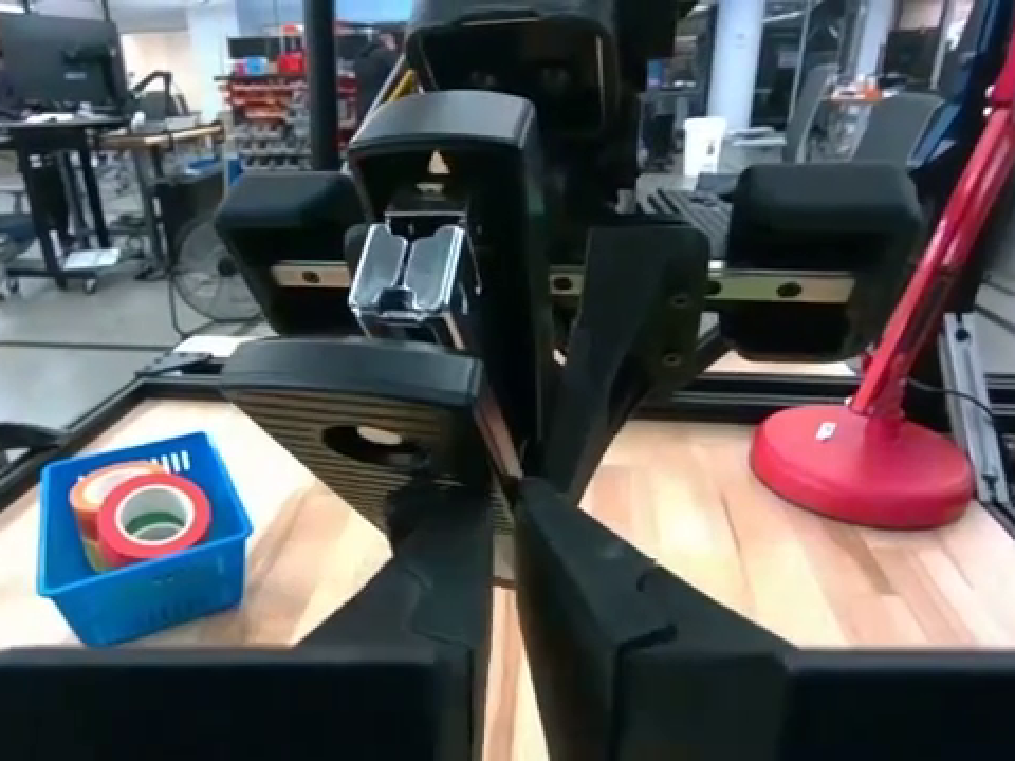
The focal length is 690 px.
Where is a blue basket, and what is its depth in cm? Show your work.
Pixel: (121, 603)
Edge pixels: (39, 562), (248, 519)
Size in the image = sqrt((248 - 39)^2 + (562 - 519)^2) = 213 px
Physical size ≈ 12.0 cm
Distance from the camera = focal length * physical size / size in the image = 690 * 12.0 / 213 = 38.9 cm
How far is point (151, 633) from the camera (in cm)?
41.2
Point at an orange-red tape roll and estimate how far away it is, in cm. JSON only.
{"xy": [153, 518], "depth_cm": 43.0}
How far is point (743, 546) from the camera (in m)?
0.506
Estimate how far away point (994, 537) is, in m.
0.498
